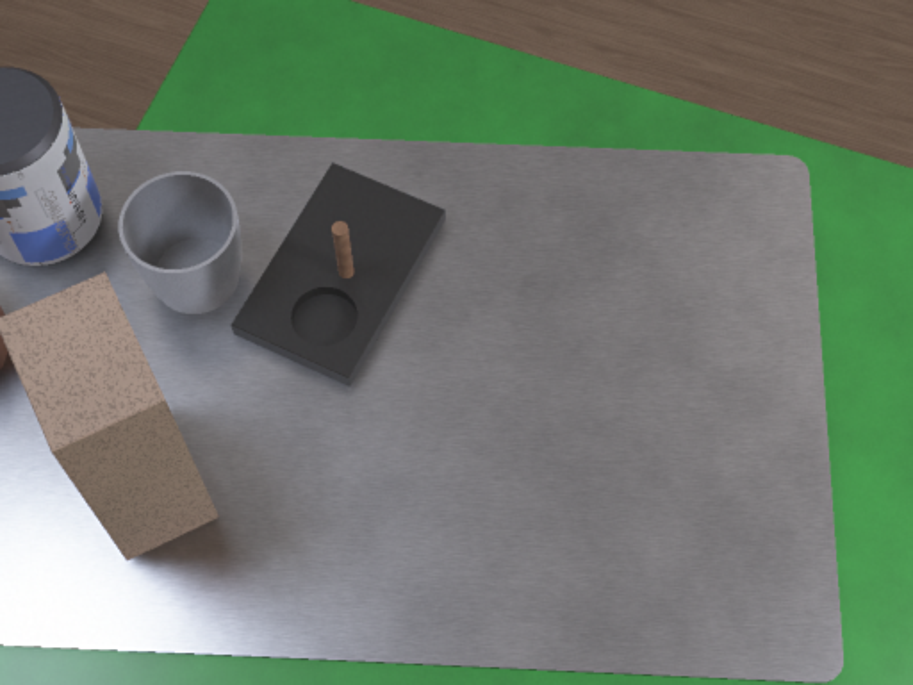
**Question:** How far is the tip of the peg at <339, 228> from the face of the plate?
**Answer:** 5.2 cm

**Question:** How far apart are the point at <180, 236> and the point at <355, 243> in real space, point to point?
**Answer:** 10.9 cm

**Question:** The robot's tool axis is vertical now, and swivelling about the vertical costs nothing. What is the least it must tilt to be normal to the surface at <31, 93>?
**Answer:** 0°

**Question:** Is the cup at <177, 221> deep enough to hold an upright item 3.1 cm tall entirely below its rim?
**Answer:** yep

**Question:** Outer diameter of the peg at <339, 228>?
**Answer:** 0.9 cm

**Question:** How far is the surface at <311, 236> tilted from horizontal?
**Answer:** 0°

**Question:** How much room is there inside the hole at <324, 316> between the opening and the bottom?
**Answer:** 1.0 cm

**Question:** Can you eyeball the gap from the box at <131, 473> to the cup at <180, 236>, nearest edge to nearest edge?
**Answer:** 5.4 cm

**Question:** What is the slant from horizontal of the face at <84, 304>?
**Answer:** 0°

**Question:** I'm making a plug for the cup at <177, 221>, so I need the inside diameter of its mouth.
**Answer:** 6.3 cm

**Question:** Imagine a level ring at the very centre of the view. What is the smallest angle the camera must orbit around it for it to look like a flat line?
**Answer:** 64°

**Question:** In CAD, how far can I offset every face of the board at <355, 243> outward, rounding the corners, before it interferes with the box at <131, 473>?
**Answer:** 6.0 cm

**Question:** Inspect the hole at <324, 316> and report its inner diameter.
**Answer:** 4.0 cm

